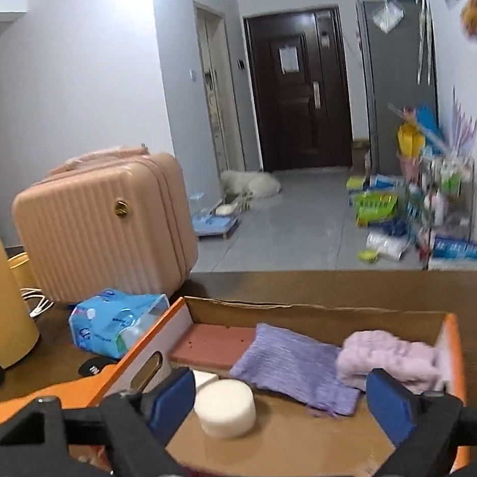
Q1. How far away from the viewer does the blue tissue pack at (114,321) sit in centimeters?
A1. 48.0 cm

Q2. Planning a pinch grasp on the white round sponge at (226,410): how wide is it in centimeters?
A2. 5.9 cm

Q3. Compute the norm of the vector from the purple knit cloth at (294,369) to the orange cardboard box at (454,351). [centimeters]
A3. 16.6 cm

